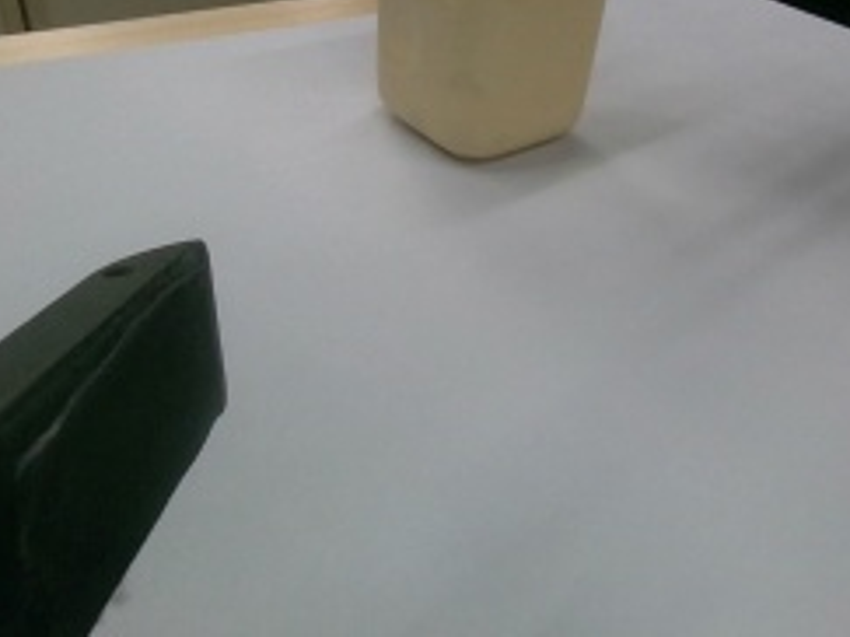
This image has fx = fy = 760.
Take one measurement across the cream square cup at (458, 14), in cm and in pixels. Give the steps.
Actual size ≈ 9.8 cm
Endpoints: (378, 11), (598, 20)
Size in the image = √((598 - 378)² + (20 - 11)²) = 220 px
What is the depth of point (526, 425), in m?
0.223
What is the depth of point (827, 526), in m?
0.206
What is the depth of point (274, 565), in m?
0.177
